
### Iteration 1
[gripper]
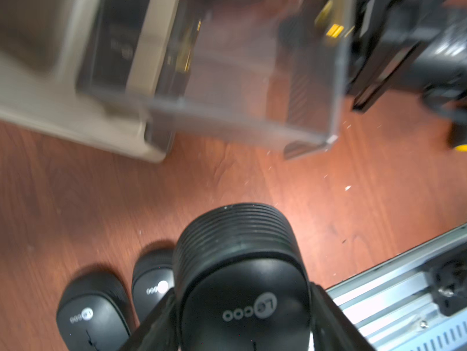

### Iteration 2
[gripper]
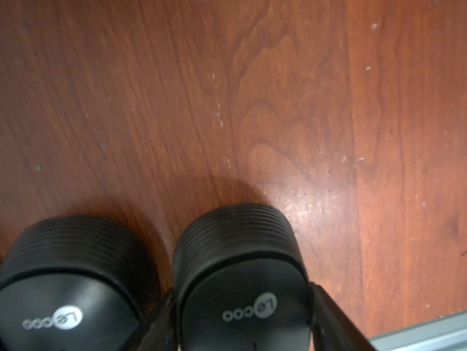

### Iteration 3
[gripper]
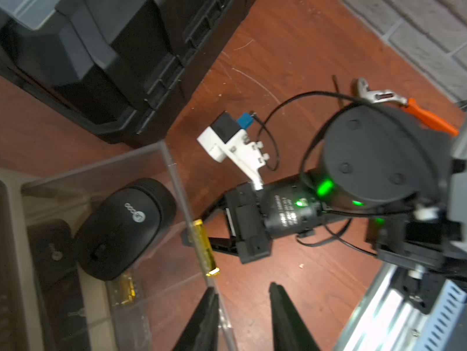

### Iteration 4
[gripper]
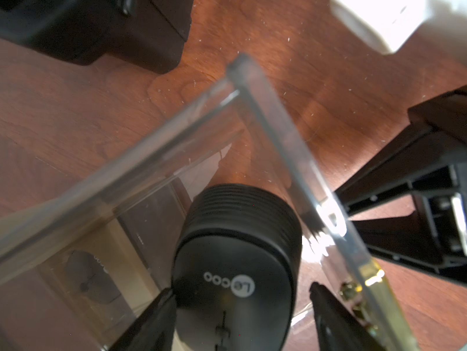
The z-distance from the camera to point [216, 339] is 8.9 cm.
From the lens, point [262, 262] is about 7.8 cm away.
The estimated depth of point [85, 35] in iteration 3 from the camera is 15.3 cm.
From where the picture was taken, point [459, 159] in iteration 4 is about 6.8 cm away.
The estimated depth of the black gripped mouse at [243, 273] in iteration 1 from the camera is 7.2 cm.
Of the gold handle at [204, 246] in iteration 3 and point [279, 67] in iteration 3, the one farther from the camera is point [279, 67] in iteration 3.
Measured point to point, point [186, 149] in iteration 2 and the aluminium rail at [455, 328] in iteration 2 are 22.1 cm apart.
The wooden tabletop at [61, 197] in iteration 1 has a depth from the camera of 23.0 cm.
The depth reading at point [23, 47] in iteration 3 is 14.9 cm.
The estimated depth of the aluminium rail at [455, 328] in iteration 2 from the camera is 12.9 cm.
